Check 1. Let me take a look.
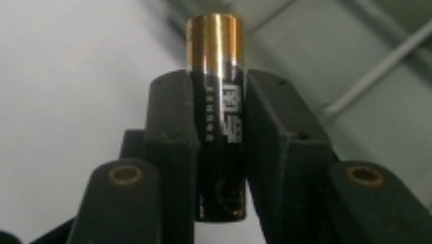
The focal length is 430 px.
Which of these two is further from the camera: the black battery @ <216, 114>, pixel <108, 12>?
My answer is pixel <108, 12>.
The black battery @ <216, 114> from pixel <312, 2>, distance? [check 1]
Looks like 11.4 centimeters.
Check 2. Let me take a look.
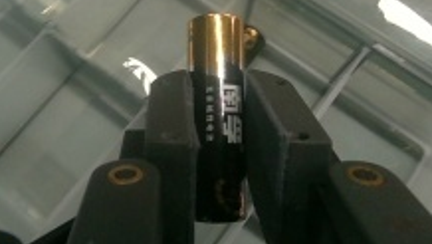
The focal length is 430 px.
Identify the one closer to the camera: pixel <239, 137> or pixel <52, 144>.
pixel <239, 137>
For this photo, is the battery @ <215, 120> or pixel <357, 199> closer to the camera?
Looks like pixel <357, 199>.
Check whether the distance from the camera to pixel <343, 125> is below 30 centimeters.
yep
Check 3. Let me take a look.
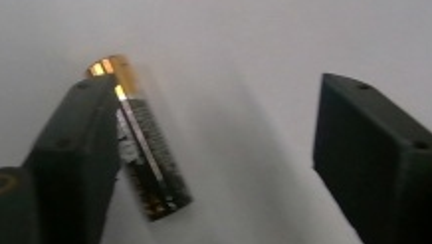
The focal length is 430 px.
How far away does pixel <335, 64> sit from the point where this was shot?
About 14.2 centimeters.
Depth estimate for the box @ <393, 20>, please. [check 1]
Its depth is about 18.3 centimeters.
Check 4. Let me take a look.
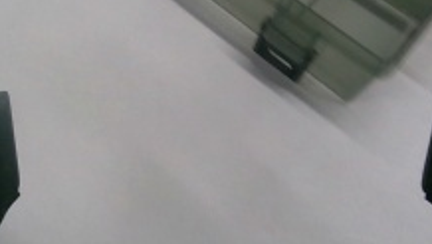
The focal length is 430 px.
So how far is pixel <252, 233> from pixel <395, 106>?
It comes to 9.2 centimeters.
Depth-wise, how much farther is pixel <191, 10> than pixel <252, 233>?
My estimate is 3.6 centimeters.
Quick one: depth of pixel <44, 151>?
Around 18.6 centimeters.
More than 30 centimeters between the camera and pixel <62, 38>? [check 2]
nope
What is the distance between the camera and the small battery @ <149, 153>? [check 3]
12.3 centimeters from the camera.
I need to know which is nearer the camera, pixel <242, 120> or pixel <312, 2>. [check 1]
Pixel <242, 120> is nearer the lens.
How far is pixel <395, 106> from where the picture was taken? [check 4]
About 21.1 centimeters from the camera.
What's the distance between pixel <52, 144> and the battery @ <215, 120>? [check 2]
Somewhere around 11.4 centimeters.
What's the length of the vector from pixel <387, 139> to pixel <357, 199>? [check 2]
Looks like 13.3 centimeters.
